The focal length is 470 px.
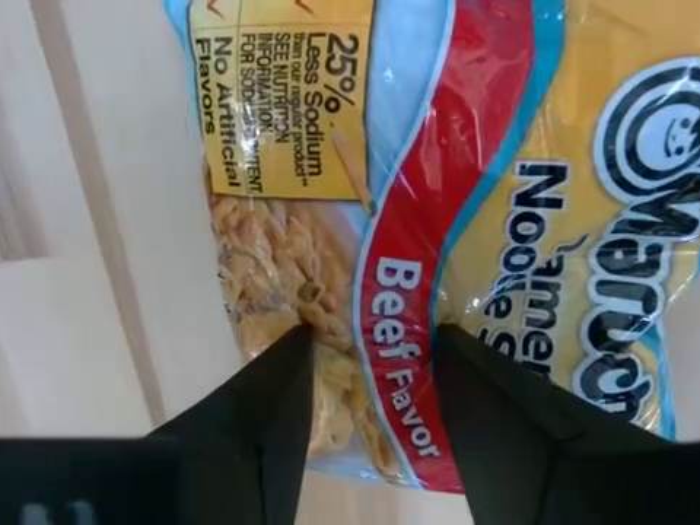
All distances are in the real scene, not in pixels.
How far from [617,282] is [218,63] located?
0.088m

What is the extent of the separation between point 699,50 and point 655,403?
71 mm

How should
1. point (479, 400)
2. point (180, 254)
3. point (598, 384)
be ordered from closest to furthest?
point (479, 400) → point (598, 384) → point (180, 254)

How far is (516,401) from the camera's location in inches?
2.69

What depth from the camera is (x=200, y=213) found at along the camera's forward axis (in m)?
0.117

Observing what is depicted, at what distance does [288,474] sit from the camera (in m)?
0.075

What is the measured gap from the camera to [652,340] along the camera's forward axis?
0.098m

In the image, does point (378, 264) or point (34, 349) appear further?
point (34, 349)

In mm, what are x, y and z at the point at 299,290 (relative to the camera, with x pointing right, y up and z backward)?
(-11, -6, -99)

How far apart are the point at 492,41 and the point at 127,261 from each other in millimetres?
100

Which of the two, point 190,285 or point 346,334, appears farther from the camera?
point 190,285

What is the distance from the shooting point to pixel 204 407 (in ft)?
0.210

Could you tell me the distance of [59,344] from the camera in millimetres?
128

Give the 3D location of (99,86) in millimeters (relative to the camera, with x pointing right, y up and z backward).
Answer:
(-59, 42, -108)

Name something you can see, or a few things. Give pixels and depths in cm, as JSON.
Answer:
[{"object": "light-blue beef packet", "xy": [442, 191], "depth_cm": 8.9}]

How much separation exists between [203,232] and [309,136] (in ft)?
0.148

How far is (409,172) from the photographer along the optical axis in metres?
0.089

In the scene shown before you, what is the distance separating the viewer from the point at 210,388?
0.432ft
